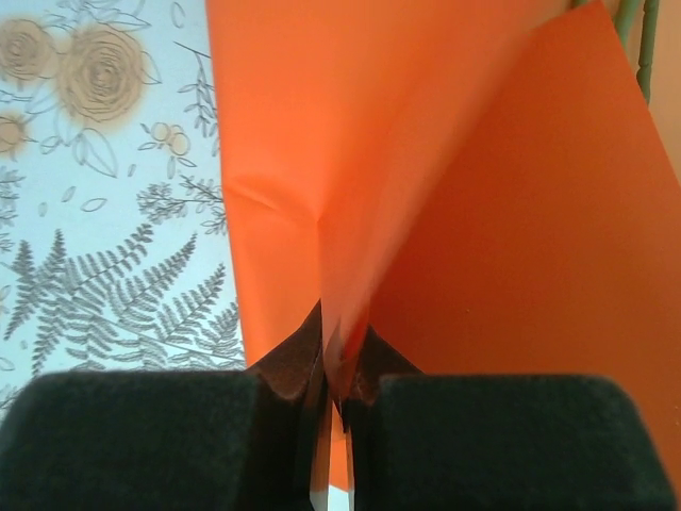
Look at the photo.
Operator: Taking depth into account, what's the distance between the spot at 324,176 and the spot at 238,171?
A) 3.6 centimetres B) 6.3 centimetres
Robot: A
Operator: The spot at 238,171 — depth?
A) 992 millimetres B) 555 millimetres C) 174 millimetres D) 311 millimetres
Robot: C
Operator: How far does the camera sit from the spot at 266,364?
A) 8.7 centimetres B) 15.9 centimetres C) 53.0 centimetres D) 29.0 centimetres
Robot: A
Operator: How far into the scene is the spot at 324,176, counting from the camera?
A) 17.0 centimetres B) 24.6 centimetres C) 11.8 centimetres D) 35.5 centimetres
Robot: A
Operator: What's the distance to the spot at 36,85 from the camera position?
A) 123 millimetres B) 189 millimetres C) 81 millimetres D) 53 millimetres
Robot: B
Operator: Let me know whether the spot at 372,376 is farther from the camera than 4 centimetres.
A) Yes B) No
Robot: A
